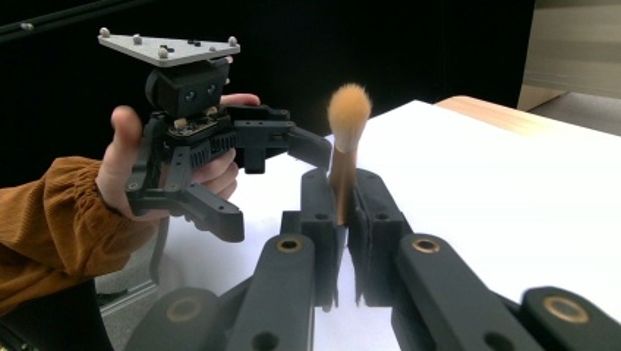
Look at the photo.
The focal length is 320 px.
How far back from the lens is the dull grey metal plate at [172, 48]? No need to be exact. about 8 inches
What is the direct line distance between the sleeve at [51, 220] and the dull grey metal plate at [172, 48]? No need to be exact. about 7 inches
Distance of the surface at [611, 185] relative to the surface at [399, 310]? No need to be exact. about 15 inches
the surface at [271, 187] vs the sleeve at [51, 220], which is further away the surface at [271, 187]
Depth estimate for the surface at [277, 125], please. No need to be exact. about 10 inches
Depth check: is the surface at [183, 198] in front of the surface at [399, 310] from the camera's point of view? no
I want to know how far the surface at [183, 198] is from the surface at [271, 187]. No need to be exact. about 12 inches
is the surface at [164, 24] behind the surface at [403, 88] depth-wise no
